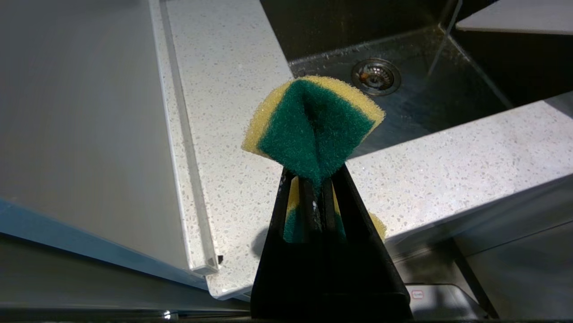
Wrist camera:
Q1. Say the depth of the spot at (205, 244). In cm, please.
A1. 27.5 cm

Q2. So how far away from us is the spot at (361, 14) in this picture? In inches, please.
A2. 26.7 in

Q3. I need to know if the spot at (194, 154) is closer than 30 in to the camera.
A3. Yes

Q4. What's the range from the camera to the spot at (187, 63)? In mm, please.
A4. 434 mm

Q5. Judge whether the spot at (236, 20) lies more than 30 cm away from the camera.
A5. Yes

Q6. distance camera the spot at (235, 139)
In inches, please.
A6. 14.4 in

